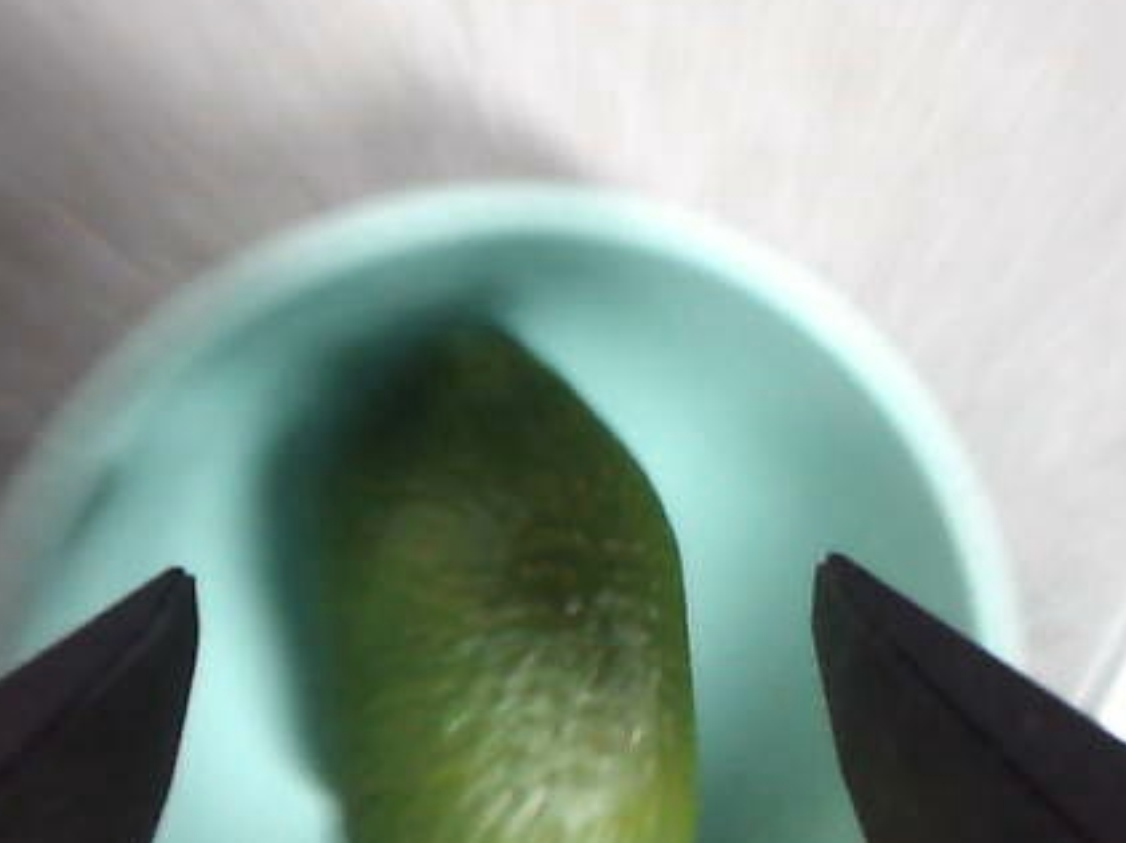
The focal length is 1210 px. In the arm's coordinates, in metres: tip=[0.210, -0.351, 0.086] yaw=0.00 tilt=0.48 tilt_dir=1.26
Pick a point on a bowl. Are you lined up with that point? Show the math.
Bowl: pixel (791, 444)
Where the gripper would land: (498, 577)
Gap right in the picture ≈ 0.042 m
Gap up in the picture ≈ 0.014 m
Picture right, in the arm's axes = (cos(yaw), sin(yaw)) = (cos(0.00), sin(0.00)) = (1.000, 0.000)
Picture up, in the arm's axes = (-sin(yaw), cos(yaw)) = (0.000, 1.000)
Move = gap right * picture right + gap up * picture up = 0.042 * (1.000, 0.000) + 0.014 * (0.000, 1.000) = (0.042, 0.014) m
Target = tip + move = (0.210, -0.351) + (0.042, 0.014) = (0.252, -0.337) m
Length of the move = sqrt(0.042^2 + 0.014^2) = 0.044 m
Lined up (within 0.02 m)? 0.044 >= 0.02, so no
